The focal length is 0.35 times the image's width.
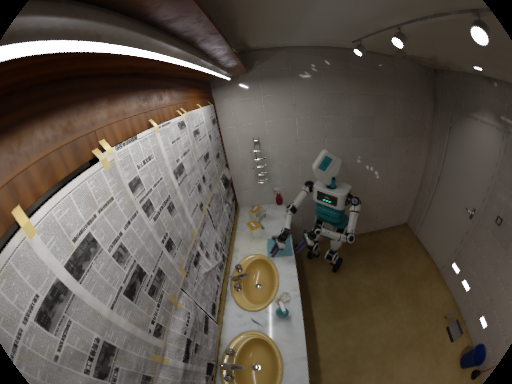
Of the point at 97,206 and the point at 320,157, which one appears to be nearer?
the point at 97,206

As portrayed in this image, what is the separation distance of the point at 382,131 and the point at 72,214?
7.916 feet

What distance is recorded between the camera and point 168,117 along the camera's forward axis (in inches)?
29.56

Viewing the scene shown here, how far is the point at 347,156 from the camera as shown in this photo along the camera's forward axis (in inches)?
70.92

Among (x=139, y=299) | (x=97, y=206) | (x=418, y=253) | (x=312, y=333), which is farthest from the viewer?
(x=418, y=253)

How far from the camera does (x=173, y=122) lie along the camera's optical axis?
76.2 centimetres

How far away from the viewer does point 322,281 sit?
76.08 inches

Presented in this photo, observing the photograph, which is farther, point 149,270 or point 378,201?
point 378,201

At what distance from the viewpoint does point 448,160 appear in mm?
1284

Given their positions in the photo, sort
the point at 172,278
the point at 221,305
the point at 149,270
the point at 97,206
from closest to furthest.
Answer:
the point at 97,206 < the point at 149,270 < the point at 172,278 < the point at 221,305

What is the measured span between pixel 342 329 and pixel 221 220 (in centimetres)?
171.3

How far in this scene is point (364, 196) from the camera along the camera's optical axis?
207.1 centimetres

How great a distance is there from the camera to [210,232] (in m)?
1.156

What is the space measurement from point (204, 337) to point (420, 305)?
238.1cm

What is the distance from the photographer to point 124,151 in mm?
443

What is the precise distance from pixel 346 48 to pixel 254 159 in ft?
5.036

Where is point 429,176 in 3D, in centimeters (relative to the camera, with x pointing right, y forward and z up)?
(248.2, 170.0, 22.2)

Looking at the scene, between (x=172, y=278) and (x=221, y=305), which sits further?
(x=221, y=305)

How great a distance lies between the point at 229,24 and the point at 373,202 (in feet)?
8.287

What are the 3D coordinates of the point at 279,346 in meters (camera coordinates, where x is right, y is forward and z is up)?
(0.147, 0.821, -0.966)

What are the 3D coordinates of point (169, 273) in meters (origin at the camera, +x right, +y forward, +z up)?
(-0.338, 0.595, -0.319)

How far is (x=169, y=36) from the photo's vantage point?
0.276 meters

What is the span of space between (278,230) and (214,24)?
5.542ft
